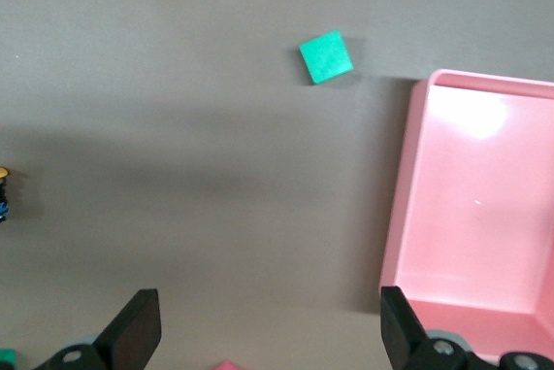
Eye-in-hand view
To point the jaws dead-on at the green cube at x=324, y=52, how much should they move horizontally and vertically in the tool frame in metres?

0.047 meters right; 0.146 meters up

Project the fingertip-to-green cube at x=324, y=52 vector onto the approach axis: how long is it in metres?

0.289 meters

